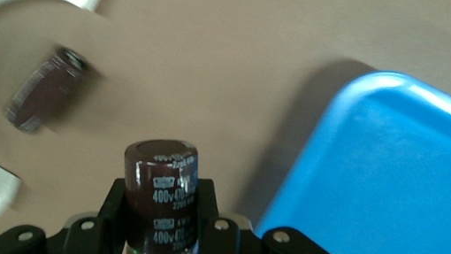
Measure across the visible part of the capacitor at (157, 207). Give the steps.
Actual span ≈ 2.7 cm
Edge pixels: (129, 207), (196, 207)
Span in the image = 196 - 129 = 67 px
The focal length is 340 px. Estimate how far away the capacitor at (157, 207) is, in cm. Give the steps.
Depth = focal length × actual span / span in the image = 340 × 2.7 / 67 = 13.7 cm
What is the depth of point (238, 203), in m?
0.277
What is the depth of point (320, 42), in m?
0.251
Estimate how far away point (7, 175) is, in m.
0.272
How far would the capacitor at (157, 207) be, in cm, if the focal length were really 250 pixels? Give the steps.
Depth = focal length × actual span / span in the image = 250 × 2.7 / 67 = 10.1 cm
